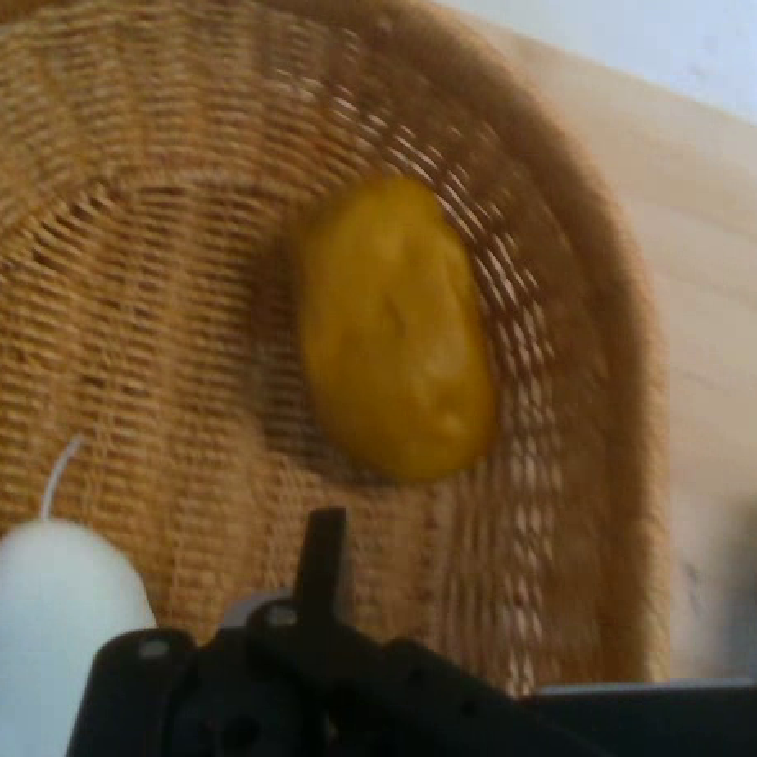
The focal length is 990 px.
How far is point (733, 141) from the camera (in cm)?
36.5
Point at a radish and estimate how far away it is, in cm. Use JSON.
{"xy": [40, 628], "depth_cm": 24.7}
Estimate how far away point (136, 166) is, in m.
0.34
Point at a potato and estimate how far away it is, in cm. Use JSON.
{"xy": [397, 321], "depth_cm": 27.6}
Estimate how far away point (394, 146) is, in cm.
33.2
